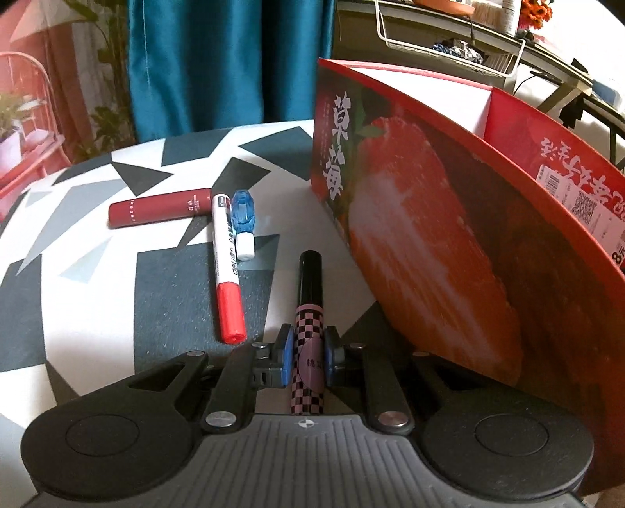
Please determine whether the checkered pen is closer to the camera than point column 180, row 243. Yes.
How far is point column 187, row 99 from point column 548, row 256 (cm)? 45.8
